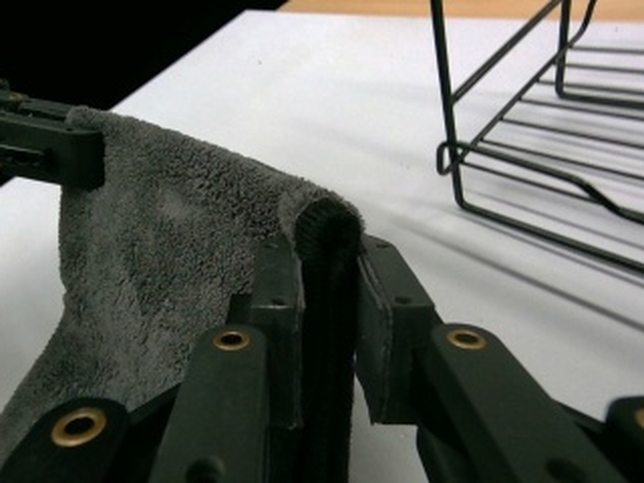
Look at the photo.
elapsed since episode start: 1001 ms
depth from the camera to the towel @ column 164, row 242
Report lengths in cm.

15.3 cm

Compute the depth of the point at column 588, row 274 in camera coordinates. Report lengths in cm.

20.1 cm

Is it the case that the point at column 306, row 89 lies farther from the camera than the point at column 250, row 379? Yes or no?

yes

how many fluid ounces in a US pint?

16 fluid ounces

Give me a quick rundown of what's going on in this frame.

A black gripper in the foreground has the edge of a fuzzy grey cloth between its jaws, and another black gripper at the left is at the cloth's other end. A black wire rack stands on the white surface to the right.

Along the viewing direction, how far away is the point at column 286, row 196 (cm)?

10.9 cm

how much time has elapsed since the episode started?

1001 ms have elapsed since the episode started.

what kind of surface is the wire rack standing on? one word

Table

